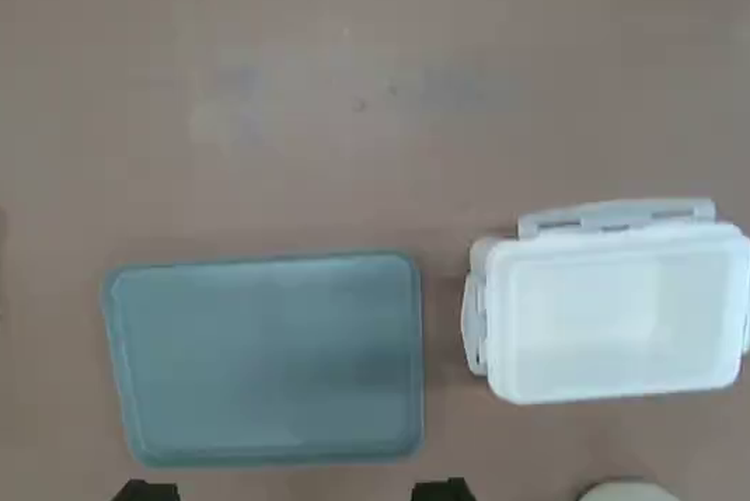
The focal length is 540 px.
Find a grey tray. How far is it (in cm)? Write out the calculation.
Location: (278, 359)
Opposite edges: (114, 370), (422, 353)
Size in pixels = √((422 − 114)² + (370 − 353)²) = 308 px
Physical size ≈ 35.6 cm
Distance = focal length × physical size / size in pixels = 540 × 35.6 / 308 = 62.4 cm
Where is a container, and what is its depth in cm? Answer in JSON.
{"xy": [614, 299], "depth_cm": 58.8}
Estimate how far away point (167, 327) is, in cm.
61.2
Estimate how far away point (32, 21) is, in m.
0.54
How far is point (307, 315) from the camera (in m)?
0.60
